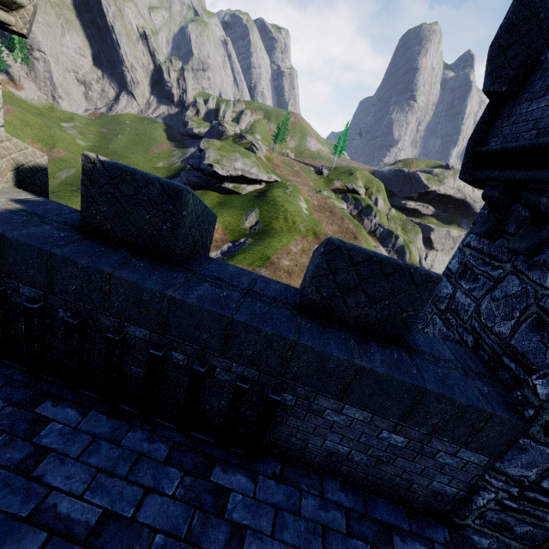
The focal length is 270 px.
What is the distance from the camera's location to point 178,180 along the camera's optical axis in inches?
1949

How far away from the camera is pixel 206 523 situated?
2.65 metres

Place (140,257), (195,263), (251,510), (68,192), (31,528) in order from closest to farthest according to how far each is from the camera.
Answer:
(31,528), (251,510), (140,257), (195,263), (68,192)

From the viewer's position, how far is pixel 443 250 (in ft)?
227

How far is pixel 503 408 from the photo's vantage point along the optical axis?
2.85 metres

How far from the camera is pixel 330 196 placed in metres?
50.3

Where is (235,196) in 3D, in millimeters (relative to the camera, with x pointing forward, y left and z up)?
(43188, 6141, 12349)

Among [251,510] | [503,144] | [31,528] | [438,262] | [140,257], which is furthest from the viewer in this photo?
[438,262]

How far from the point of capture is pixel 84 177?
3.26m

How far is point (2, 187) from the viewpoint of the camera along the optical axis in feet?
13.2

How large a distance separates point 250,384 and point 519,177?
14.6 ft

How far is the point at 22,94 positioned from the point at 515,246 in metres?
90.6

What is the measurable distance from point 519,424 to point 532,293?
160 cm

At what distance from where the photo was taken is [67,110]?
218 feet

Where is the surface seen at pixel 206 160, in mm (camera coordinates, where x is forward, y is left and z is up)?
(41375, 10279, 17132)

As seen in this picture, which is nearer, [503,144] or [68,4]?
[503,144]

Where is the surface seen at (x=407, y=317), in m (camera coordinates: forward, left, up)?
(3.21, -1.56, -0.51)

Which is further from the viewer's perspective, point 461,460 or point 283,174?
point 283,174

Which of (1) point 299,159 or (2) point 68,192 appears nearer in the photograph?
(2) point 68,192

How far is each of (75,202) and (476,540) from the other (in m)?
55.3

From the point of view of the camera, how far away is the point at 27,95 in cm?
6138

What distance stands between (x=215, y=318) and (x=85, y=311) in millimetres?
1581

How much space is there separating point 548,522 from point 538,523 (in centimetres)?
10
